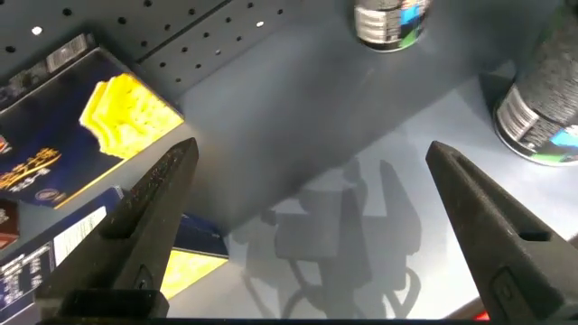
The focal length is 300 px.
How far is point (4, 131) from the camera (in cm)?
19.6
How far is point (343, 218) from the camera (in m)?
0.202
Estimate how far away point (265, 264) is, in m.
0.200
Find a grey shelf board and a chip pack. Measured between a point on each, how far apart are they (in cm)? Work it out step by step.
Grey shelf board: at (321, 111), depth ≈ 23.7 cm
Chip pack: at (85, 116), depth ≈ 21.8 cm
Difference across the image ≈ 17.9 cm
Depth difference = 23.7 − 21.8 = 1.9 cm
Straight-line distance = √(difference across the image² + depth difference²) = √(17.9² + 1.9²) = 18.0 cm
